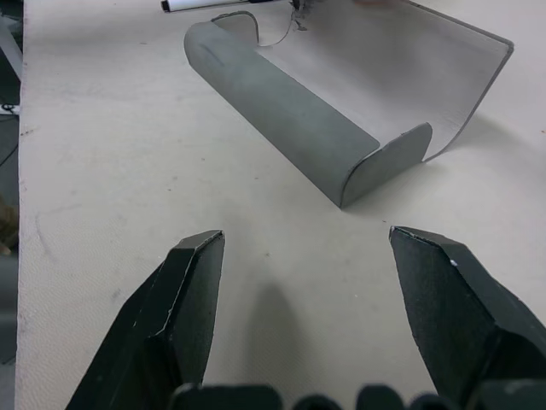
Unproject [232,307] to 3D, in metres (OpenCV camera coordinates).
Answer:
(-0.013, 0.036, 0.119)

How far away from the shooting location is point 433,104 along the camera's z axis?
0.581ft

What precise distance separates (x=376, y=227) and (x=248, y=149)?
0.243 feet

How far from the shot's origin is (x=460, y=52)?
15.9 centimetres

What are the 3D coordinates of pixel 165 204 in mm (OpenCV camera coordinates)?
(-46, 0, 148)

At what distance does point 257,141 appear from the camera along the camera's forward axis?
0.581 ft

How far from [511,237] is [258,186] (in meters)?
0.112

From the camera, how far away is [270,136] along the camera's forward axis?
0.171 metres

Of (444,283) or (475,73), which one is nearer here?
(444,283)

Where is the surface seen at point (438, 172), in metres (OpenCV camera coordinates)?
(0.085, -0.016, 0.166)

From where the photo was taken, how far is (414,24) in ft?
0.561

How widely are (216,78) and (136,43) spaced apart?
0.318ft

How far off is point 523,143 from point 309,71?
0.429ft

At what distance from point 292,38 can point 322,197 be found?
146mm

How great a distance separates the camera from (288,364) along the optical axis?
107 mm

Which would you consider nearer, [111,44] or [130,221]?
[130,221]

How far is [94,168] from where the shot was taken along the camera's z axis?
0.531 ft

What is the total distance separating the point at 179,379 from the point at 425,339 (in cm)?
5.7

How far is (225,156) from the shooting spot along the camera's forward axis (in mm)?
169

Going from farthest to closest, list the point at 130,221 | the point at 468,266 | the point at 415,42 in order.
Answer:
1. the point at 415,42
2. the point at 130,221
3. the point at 468,266

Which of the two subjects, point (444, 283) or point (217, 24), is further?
point (217, 24)

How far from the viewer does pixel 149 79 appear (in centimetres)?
21.3

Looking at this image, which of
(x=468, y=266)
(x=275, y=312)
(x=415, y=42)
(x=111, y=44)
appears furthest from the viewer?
(x=111, y=44)
